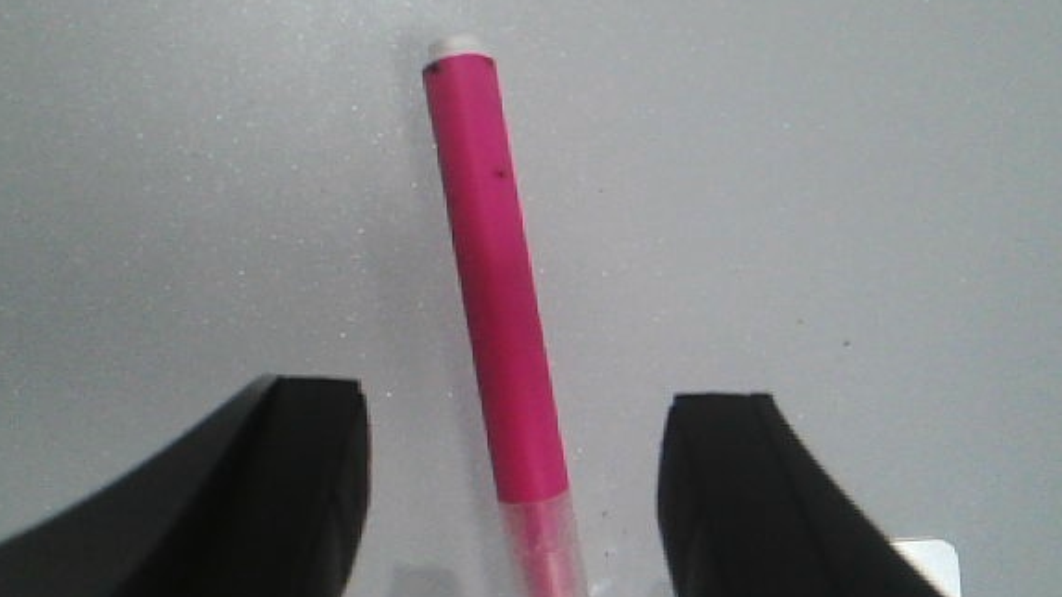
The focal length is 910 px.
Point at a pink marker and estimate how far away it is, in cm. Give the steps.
Position in the image: (460, 73)
Opposite edges: (477, 374), (548, 361)
Apparent span = √((548 − 477)² + (374 − 361)²) = 72 px
Real span ≈ 1.5 cm
Depth = focal length × real span / apparent span = 910 × 1.5 / 72 = 19.0 cm
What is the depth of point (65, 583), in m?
0.068
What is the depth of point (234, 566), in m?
0.081
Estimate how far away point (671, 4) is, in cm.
20.8
